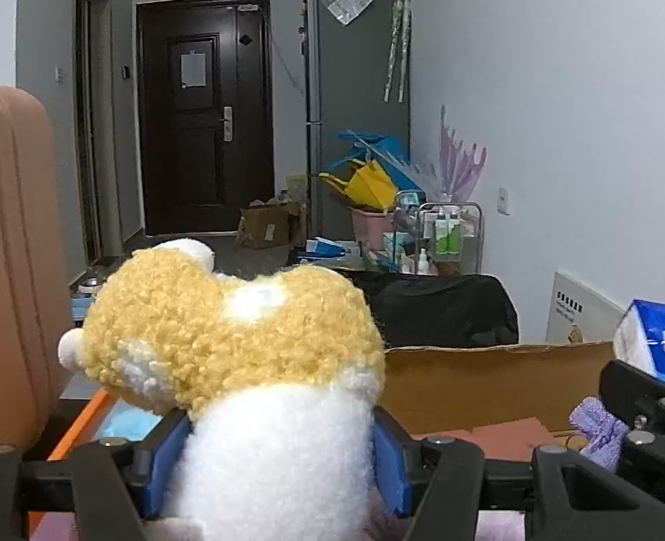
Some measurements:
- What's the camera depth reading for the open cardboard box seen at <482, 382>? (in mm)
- 302 mm
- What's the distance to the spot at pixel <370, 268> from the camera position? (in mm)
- 2446 mm
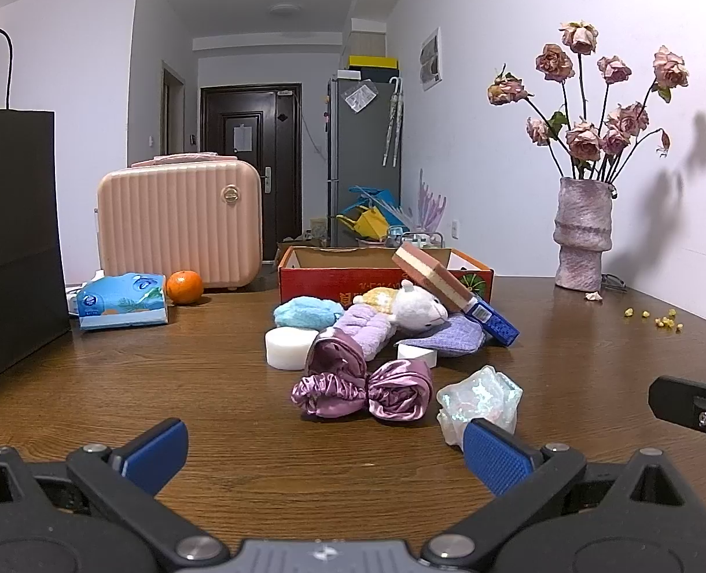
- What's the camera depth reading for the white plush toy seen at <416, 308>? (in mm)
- 466 mm
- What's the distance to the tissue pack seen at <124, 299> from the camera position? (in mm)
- 548 mm
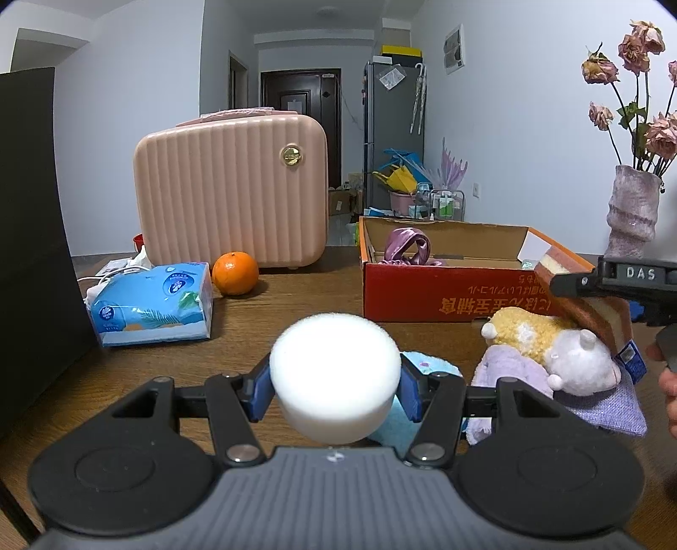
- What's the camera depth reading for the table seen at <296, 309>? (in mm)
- 384 mm
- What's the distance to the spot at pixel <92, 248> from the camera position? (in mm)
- 2564 mm
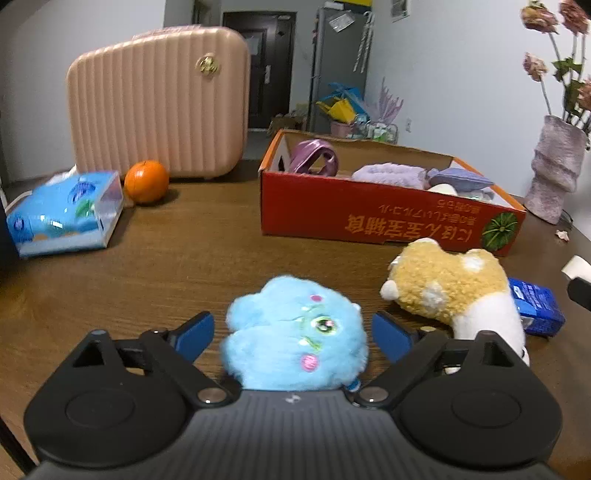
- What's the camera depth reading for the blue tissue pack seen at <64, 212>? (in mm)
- 211 mm
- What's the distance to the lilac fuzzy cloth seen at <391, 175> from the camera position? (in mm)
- 296 mm
